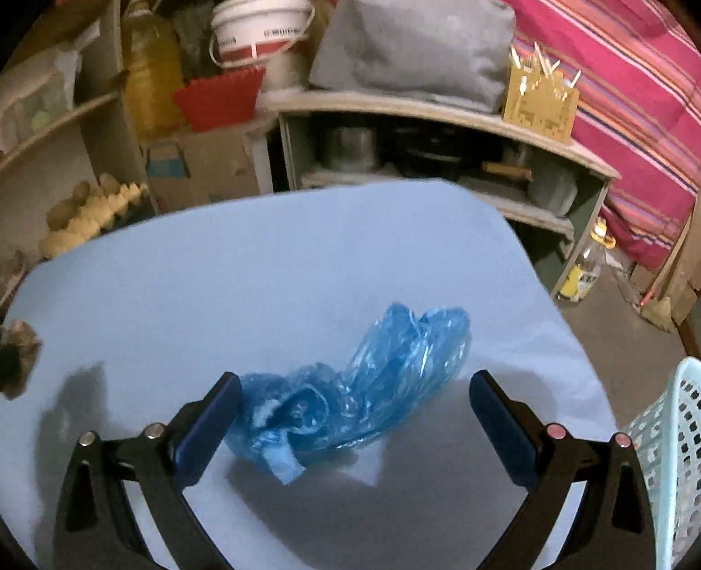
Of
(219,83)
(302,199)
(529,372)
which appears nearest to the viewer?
(529,372)

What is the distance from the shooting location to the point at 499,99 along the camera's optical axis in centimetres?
43.3

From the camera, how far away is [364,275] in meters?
0.20

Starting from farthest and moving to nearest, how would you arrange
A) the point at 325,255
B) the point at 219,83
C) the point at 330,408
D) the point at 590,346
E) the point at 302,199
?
the point at 590,346, the point at 219,83, the point at 302,199, the point at 325,255, the point at 330,408

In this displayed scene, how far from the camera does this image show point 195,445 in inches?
2.51

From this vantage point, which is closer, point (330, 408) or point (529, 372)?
point (330, 408)

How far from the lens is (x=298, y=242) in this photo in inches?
9.02

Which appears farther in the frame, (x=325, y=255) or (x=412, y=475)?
(x=325, y=255)

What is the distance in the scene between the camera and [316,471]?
112mm

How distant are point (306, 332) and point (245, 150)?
0.42 m

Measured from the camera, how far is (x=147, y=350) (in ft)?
0.51

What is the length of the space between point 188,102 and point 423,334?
0.65 metres

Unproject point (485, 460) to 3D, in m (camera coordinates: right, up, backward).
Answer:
(0.069, -0.089, -0.109)

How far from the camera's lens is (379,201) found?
27.3 cm

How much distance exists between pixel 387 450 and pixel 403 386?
37 mm

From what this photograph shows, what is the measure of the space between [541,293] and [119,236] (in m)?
0.44

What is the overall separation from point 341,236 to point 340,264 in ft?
0.11

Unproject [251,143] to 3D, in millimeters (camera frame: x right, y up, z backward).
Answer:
(-180, 257, -438)

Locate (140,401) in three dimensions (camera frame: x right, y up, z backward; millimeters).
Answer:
(-135, -74, -129)

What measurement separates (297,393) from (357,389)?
29mm

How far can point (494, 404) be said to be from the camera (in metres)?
0.08

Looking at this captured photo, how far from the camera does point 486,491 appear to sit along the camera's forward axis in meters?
0.10

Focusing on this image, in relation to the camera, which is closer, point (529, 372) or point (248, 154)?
point (529, 372)
